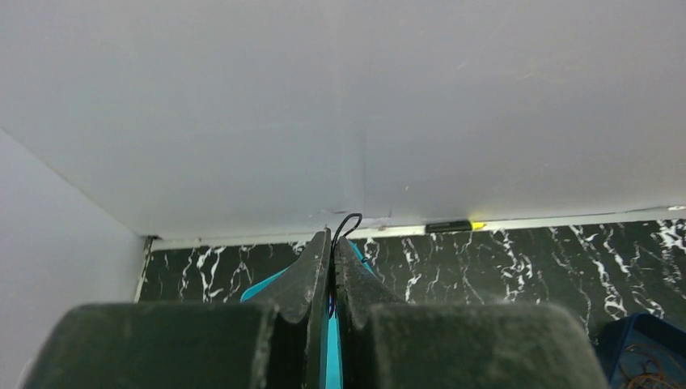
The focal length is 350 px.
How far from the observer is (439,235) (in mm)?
578

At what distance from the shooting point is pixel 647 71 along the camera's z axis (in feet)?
1.185

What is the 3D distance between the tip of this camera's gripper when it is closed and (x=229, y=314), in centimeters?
11.7

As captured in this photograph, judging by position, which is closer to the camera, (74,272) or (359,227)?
(74,272)

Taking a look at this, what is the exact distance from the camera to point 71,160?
0.442 meters

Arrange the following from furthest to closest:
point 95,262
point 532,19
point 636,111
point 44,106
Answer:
point 95,262 → point 636,111 → point 44,106 → point 532,19

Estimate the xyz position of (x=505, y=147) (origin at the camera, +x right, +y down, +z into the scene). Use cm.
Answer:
(22.1, -6.5, 45.5)

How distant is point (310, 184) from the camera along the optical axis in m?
0.510

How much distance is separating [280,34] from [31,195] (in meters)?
0.366

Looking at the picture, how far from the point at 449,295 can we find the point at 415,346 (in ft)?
1.769

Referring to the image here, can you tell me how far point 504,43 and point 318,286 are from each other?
13.31 inches

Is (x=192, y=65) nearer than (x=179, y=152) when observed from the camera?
Yes

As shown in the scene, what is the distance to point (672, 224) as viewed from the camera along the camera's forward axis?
0.559 meters

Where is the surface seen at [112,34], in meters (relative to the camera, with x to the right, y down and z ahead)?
(-0.200, -0.146, 0.308)

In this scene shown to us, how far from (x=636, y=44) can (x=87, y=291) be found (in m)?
0.727

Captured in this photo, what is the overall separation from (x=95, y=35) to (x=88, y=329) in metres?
0.372

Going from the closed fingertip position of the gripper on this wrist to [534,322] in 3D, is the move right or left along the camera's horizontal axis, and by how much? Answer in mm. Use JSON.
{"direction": "right", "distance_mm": 21}

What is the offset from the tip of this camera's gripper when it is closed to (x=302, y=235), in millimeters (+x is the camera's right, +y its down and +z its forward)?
(-55, 46, 453)

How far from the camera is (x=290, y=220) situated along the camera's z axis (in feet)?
1.929

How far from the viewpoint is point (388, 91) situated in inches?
14.74

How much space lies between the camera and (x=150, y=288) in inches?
22.20

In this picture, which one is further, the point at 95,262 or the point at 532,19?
the point at 95,262

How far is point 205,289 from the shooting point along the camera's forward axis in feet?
1.826

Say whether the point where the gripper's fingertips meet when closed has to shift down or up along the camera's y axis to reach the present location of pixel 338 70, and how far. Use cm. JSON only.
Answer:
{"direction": "up", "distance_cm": 14.6}

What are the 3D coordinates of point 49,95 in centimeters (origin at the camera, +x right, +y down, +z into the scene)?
(-29.8, -10.6, 35.8)

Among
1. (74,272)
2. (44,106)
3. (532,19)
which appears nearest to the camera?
(532,19)

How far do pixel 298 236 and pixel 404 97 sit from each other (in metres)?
0.315
